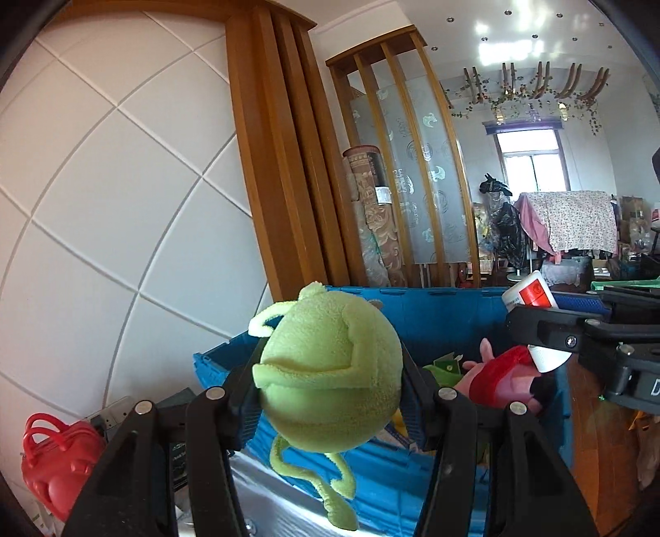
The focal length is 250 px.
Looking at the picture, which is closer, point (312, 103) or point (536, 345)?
point (536, 345)

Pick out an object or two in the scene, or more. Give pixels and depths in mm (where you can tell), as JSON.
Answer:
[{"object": "bottle", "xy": [532, 298], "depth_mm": 94}, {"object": "round green plush", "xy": [330, 371], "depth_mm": 74}, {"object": "white panelled wall", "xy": [103, 206]}, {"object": "red case", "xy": [54, 454]}]

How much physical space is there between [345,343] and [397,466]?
15.9cm

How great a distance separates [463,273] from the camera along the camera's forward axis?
3077 mm

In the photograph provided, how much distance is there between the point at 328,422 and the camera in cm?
7.2

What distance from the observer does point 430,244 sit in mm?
1428

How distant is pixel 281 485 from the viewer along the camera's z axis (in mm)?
386

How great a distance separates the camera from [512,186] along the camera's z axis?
9.879 feet

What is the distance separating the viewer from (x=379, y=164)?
4.076 ft

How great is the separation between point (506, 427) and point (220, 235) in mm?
855

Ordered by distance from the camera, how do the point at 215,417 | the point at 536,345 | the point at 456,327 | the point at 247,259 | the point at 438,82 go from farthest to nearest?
the point at 438,82 > the point at 247,259 > the point at 456,327 > the point at 536,345 > the point at 215,417

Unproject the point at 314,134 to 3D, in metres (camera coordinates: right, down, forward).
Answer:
(-0.057, -0.597, 0.918)

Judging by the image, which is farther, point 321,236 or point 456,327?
point 321,236

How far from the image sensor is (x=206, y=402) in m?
0.07

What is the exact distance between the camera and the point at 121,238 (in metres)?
0.52

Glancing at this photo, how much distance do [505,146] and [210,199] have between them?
13.855 feet

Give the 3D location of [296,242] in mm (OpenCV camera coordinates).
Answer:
(-111, -131, 889)

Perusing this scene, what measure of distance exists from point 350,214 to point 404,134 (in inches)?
27.54
